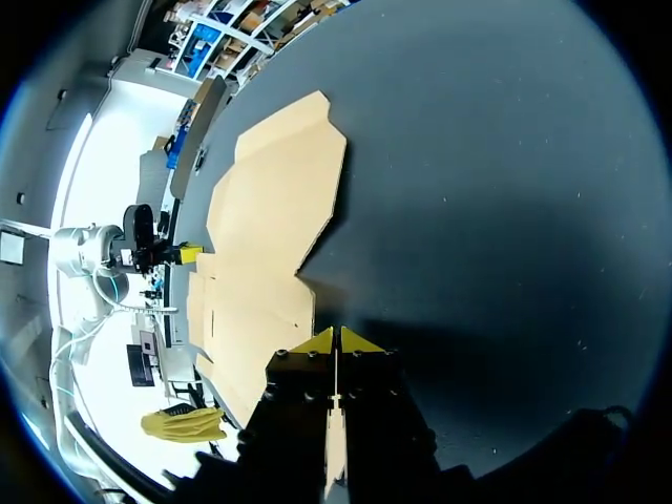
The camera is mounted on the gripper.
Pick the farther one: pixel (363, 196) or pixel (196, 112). pixel (196, 112)
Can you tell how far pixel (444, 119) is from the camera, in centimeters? 10.4 cm
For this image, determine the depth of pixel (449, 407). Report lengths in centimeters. 8.2 cm
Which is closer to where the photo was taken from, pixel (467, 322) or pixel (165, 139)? pixel (467, 322)
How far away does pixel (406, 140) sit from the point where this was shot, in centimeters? 12.0 cm
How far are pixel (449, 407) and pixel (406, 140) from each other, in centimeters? 15.5 cm
